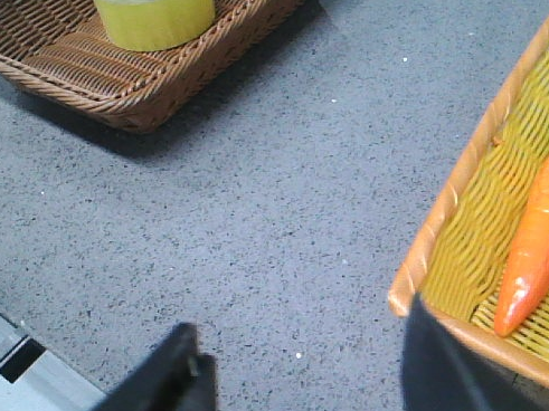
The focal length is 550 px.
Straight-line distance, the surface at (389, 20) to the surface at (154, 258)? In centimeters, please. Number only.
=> 33.9
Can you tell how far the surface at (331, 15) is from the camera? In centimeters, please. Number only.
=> 56.5
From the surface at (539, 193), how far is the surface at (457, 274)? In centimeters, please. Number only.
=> 8.3
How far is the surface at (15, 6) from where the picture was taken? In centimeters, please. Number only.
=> 53.7
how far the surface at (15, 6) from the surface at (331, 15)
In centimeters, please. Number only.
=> 30.5
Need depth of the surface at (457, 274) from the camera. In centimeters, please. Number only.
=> 30.1
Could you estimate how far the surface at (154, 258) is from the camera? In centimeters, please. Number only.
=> 38.4
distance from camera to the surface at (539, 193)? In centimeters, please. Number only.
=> 33.5
